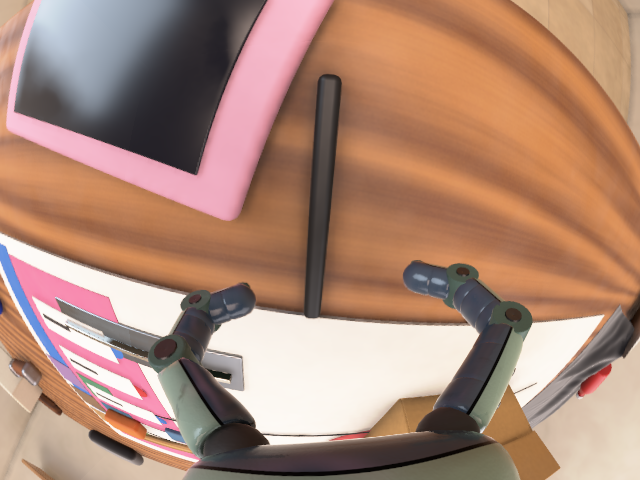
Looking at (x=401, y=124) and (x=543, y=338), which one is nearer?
(x=401, y=124)

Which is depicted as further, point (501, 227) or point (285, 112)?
point (501, 227)

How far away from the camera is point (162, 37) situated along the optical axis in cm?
7.3

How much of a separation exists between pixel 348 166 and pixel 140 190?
0.121 m

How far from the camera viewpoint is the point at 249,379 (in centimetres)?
19.7

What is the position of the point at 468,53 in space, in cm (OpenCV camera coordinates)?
(7.9, -10.0, 9.2)

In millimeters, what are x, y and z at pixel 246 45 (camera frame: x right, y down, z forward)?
(-31, -82, 82)

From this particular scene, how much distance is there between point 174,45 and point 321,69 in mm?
70

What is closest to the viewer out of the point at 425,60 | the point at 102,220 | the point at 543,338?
the point at 425,60

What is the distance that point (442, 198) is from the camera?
13.1 centimetres

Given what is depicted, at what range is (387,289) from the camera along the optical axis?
15.9cm

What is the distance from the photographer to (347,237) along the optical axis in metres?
0.141

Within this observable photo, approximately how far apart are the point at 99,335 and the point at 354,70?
0.984 feet

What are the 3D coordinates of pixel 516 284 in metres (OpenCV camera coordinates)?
(0.165, 0.037, 0.165)

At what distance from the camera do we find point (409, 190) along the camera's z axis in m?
0.129

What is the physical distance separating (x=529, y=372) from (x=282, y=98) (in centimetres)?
44.0

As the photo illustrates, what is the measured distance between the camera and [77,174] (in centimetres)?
11.2

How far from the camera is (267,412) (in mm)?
231

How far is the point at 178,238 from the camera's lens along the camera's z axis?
0.138 m

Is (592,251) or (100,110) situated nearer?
(100,110)

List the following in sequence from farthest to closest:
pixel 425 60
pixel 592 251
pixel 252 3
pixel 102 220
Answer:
pixel 592 251 > pixel 102 220 > pixel 425 60 > pixel 252 3

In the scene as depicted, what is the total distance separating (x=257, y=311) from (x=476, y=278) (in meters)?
0.133

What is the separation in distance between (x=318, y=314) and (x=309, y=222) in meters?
0.062
